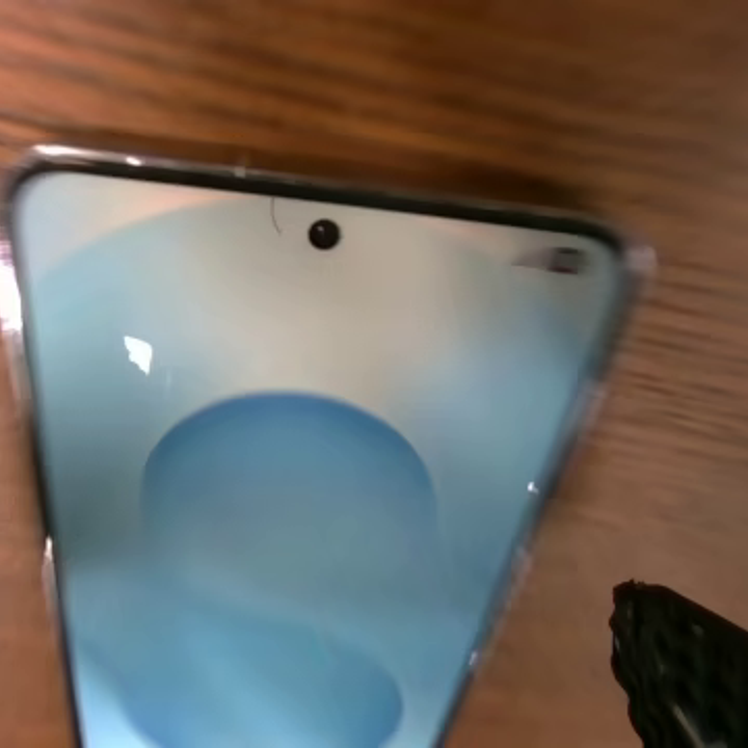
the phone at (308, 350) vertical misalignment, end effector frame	up 1.5 in
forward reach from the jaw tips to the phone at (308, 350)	0.3 in
